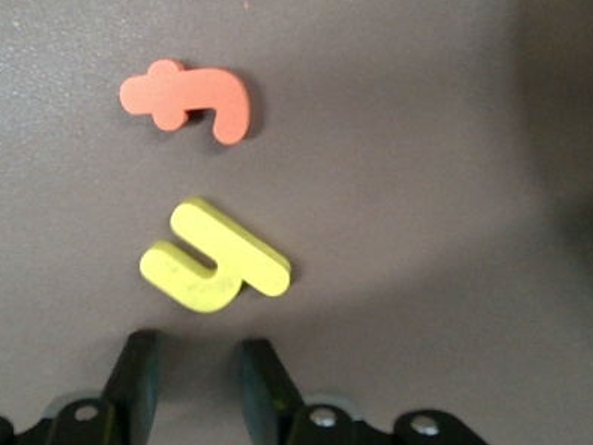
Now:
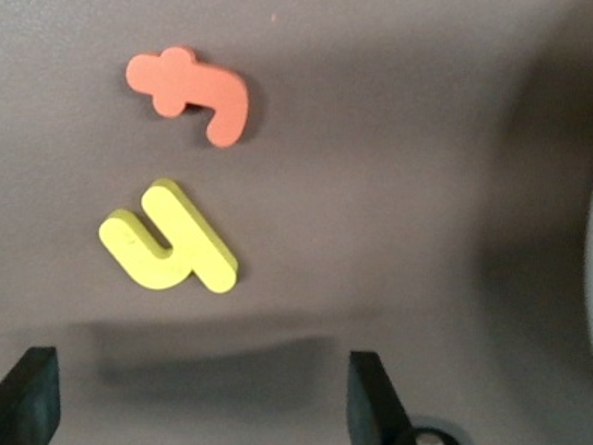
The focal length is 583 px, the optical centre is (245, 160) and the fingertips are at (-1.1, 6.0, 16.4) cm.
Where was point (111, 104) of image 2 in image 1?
[117, 136]
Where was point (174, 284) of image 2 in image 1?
[229, 300]
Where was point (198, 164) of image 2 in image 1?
[218, 171]
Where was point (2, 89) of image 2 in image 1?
[14, 157]
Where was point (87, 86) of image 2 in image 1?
[90, 127]
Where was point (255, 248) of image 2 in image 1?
[302, 241]
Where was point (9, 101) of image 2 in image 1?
[24, 166]
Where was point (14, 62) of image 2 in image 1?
[19, 127]
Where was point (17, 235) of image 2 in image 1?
[67, 296]
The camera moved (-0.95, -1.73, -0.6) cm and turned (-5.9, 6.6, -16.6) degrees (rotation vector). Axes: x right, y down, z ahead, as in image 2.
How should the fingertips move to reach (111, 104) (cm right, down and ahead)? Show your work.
Match in image 1: (117, 136)
Lens distortion: small
With the camera's turn undone = (117, 136) rotated by (5.9, -6.6, 16.6) degrees = (65, 27)
Disparity in y = 27 - 104 = -77 px
Pixels from centre = 27 - 160 = -133 px
Depth = (focal length · move down - pixels from centre · move ahead) / disparity = (583 · (-1.73) - (-133) · (-0.6)) / (-77) = (-1008.59 - 79.8) / (-77) = -1088.39 / (-77) = 14.1 cm
Right of the camera = (x - centre x) · depth / focal length = (111 - 245) · 14.1 / 583 = -3.2 cm
Down from the camera = (y - centre y) · depth / focal length = (104 - 160) · 14.1 / 583 = -1.4 cm
From the fingertips = (right, down, depth) - fingertips = (-3.2, -1.4, 14.1) - (-1.1, 6.0, 16.4) = (-2.1, -7.4, -2.3) cm
Would closing now pinch that exact spot? no
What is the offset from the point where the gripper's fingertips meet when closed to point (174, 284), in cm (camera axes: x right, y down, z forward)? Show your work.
Match in image 1: (229, 300)
Lens distortion: small
With the camera's turn undone = (229, 300) rotated by (5.9, -6.6, 16.6) degrees = (132, 220)
Disparity in y = 220 - 284 = -64 px
Pixels from centre = 220 - 160 = 60 px
Depth = (focal length · move down - pixels from centre · move ahead) / disparity = (583 · (-1.73) - 60 · (-0.6)) / (-64) = (-1008.59 - (-36)) / (-64) = -972.59 / (-64) = 15.2 cm
Right of the camera = (x - centre x) · depth / focal length = (174 - 245) · 15.2 / 583 = -1.9 cm
Down from the camera = (y - centre y) · depth / focal length = (284 - 160) · 15.2 / 583 = 3.2 cm
From the fingertips = (right, down, depth) - fingertips = (-1.9, 3.2, 15.2) - (-1.1, 6.0, 16.4) = (-0.8, -2.8, -1.2) cm
Would closing now pinch that exact spot? no
